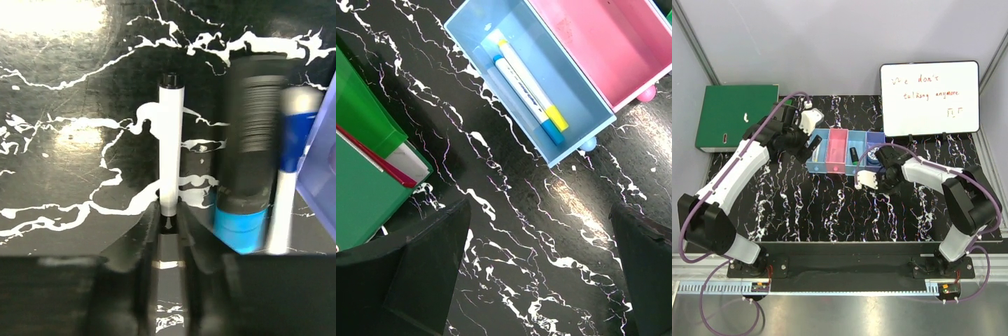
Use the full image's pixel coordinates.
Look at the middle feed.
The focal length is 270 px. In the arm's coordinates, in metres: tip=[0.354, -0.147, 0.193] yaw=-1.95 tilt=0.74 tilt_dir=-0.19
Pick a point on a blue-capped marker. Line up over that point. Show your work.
Blue-capped marker: pixel (529, 101)
Going straight down, the gripper lands at: (568, 166)
Error right in the image ≈ -0.044 m
Error up in the image ≈ 0.074 m
Image right, in the arm's axes = (cos(yaw), sin(yaw)) = (cos(-1.95), sin(-1.95)) = (-0.370, -0.929)
Image up, in the arm's axes = (-sin(yaw), cos(yaw)) = (0.929, -0.370)
Move = error right * image right + error up * image up = -0.044 * (-0.370, -0.929) + 0.074 * (0.929, -0.370) = (0.085, 0.013) m
Goal = tip + move = (0.354, -0.147) + (0.085, 0.013) = (0.439, -0.134) m
Distance to move = sqrt(0.085^2 + 0.013^2) = 0.086 m
Lined up already (within 0.02 m)? 0.086 >= 0.02, so no
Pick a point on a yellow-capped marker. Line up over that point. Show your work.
Yellow-capped marker: pixel (530, 84)
Going straight down, the gripper lands at: (568, 166)
Error right in the image ≈ -0.044 m
Error up in the image ≈ 0.093 m
Image right, in the arm's axes = (cos(yaw), sin(yaw)) = (cos(-1.95), sin(-1.95)) = (-0.370, -0.929)
Image up, in the arm's axes = (-sin(yaw), cos(yaw)) = (0.929, -0.370)
Move = error right * image right + error up * image up = -0.044 * (-0.370, -0.929) + 0.093 * (0.929, -0.370) = (0.103, 0.006) m
Goal = tip + move = (0.354, -0.147) + (0.103, 0.006) = (0.457, -0.141) m
Distance to move = sqrt(0.103^2 + 0.006^2) = 0.103 m
Lined up already (within 0.02 m)? 0.103 >= 0.02, so no
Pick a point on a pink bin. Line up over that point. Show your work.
Pink bin: pixel (614, 42)
Going straight down, the gripper lands at: (568, 166)
Error right in the image ≈ 0.048 m
Error up in the image ≈ 0.137 m
Image right, in the arm's axes = (cos(yaw), sin(yaw)) = (cos(-1.95), sin(-1.95)) = (-0.370, -0.929)
Image up, in the arm's axes = (-sin(yaw), cos(yaw)) = (0.929, -0.370)
Move = error right * image right + error up * image up = 0.048 * (-0.370, -0.929) + 0.137 * (0.929, -0.370) = (0.110, -0.095) m
Goal = tip + move = (0.354, -0.147) + (0.110, -0.095) = (0.464, -0.242) m
Distance to move = sqrt(0.110^2 + (-0.095)^2) = 0.145 m
Lined up already (within 0.02 m)? 0.145 >= 0.02, so no
